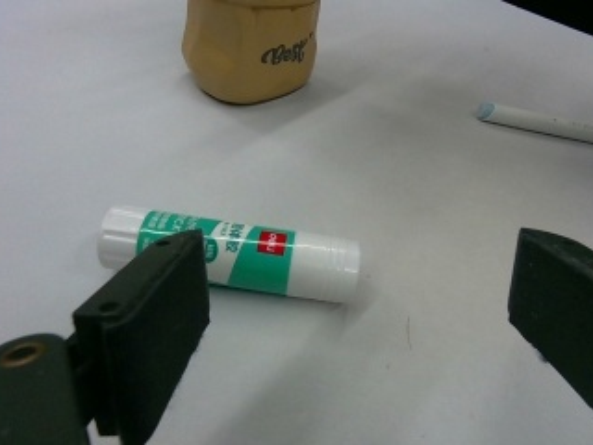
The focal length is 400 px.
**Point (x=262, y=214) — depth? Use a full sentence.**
Point (x=262, y=214) appears at a camera distance of 19.6 cm.

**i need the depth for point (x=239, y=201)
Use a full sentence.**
Along the camera's viewing axis, point (x=239, y=201) is 20.0 cm out.

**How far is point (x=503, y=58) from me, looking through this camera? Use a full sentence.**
In this image, the depth of point (x=503, y=58) is roughly 35.6 cm.

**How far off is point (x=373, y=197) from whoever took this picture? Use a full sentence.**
From the lens, point (x=373, y=197) is about 21.1 cm away.

